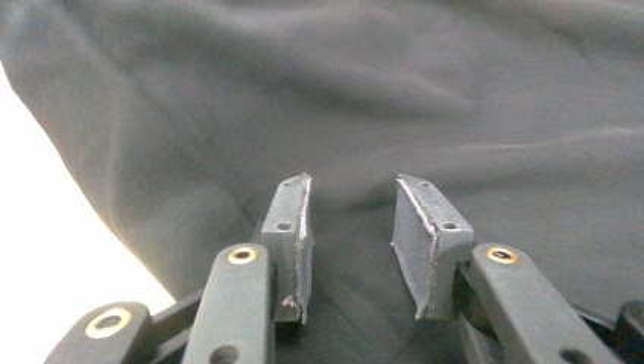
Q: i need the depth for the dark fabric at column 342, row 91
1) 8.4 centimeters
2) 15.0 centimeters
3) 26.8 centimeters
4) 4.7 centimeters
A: 2
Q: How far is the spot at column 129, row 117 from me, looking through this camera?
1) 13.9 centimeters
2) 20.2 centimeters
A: 1
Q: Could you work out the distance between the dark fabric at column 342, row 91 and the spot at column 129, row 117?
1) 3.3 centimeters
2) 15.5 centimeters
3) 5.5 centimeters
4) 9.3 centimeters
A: 4
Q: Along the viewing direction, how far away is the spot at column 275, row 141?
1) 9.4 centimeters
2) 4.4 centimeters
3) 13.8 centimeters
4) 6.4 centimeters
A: 3
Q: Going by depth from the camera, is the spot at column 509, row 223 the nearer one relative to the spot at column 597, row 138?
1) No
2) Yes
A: 2
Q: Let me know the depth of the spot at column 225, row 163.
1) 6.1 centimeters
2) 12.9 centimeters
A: 2
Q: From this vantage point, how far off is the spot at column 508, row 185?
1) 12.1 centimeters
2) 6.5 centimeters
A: 1
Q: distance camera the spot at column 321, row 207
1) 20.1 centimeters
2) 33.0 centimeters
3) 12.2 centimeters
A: 3
